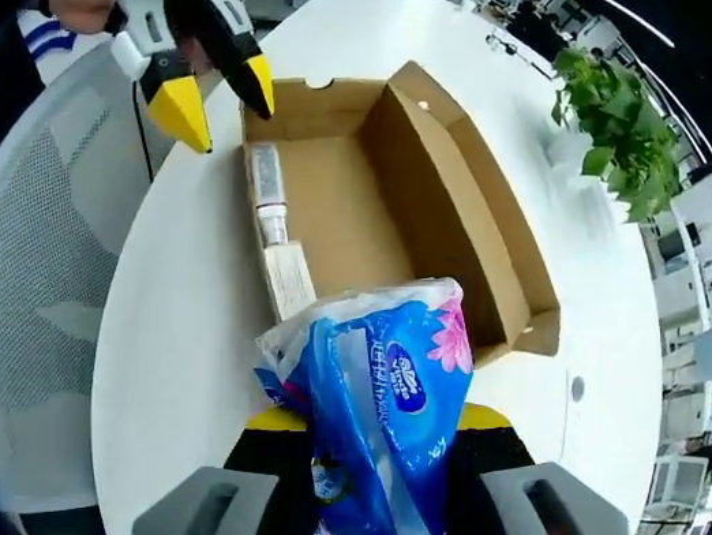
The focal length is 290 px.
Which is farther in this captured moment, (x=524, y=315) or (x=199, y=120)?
(x=524, y=315)

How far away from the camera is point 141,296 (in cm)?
20.9

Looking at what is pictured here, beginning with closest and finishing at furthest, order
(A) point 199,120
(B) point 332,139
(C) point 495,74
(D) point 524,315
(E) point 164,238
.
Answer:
(A) point 199,120
(E) point 164,238
(D) point 524,315
(B) point 332,139
(C) point 495,74

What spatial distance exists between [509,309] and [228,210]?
27.8 centimetres

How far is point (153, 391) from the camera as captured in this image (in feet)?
0.609

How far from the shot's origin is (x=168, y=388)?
7.53 inches

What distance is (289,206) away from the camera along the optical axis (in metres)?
0.277

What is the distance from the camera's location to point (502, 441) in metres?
0.064

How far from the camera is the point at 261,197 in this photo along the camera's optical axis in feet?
0.791

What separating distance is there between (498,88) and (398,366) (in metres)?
0.750

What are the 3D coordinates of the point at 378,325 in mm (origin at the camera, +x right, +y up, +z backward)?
(6, -17, -81)

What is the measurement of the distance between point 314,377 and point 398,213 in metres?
0.248

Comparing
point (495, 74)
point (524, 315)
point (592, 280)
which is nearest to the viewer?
point (524, 315)

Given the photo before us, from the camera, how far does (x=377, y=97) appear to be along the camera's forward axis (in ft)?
0.916

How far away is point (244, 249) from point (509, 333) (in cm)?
23.9

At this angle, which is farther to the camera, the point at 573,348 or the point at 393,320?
the point at 573,348

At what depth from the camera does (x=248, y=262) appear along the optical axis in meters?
0.250

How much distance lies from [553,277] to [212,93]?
0.551 m

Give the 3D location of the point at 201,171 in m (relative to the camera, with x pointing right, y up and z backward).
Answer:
(-0.169, 0.104, -0.267)

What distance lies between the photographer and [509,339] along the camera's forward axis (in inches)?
7.56

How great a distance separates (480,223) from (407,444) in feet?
0.826

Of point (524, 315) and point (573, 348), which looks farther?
point (573, 348)

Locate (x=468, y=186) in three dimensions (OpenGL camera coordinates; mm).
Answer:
(127, 94, -302)
